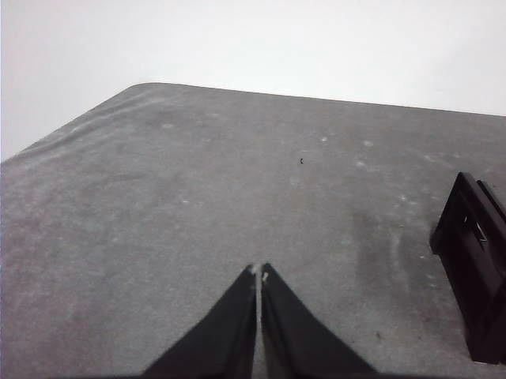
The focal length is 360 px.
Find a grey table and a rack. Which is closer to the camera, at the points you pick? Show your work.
Grey table: pixel (198, 198), depth ≈ 38.8 cm
Rack: pixel (474, 261), depth ≈ 26.0 cm
Depths: 26.0 < 38.8
Answer: rack
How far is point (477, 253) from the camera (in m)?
0.26
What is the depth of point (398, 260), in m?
0.32
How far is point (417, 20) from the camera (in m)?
0.62
